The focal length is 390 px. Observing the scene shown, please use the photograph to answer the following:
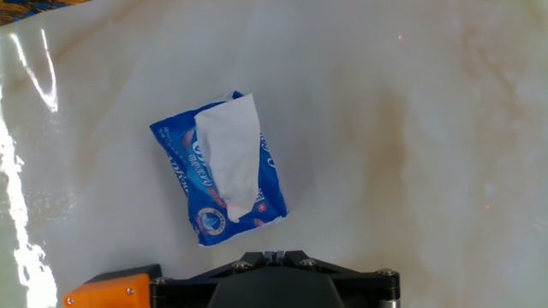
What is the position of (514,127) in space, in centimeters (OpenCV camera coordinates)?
(23.7, -3.2, 38.8)

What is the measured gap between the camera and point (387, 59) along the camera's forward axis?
0.397 meters

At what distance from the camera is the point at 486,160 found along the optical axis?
15.47 inches

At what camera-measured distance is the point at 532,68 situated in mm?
383

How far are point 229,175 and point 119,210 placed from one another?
0.527 feet

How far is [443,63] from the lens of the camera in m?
0.391

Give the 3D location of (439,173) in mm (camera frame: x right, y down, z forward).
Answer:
(167, 14, 398)

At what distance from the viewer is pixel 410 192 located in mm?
402

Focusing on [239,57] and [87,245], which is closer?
[239,57]

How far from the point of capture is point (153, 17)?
41.8 cm

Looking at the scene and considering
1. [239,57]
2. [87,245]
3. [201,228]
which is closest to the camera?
[201,228]

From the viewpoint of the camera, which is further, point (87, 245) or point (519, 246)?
point (87, 245)

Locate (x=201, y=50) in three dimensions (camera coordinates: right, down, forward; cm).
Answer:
(-8.1, -11.7, 41.5)

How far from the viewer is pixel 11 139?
0.442m

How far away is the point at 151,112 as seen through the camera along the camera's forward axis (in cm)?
42.4

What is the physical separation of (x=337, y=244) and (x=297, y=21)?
238mm

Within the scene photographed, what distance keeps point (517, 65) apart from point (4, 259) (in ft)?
1.971

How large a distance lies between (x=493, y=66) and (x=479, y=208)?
0.471 feet

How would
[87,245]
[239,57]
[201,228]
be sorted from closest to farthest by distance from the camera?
[201,228]
[239,57]
[87,245]

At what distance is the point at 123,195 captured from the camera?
1.422 ft

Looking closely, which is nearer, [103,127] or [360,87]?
[360,87]

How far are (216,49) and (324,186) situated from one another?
18.6 cm

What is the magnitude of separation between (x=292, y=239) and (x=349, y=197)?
7.7cm
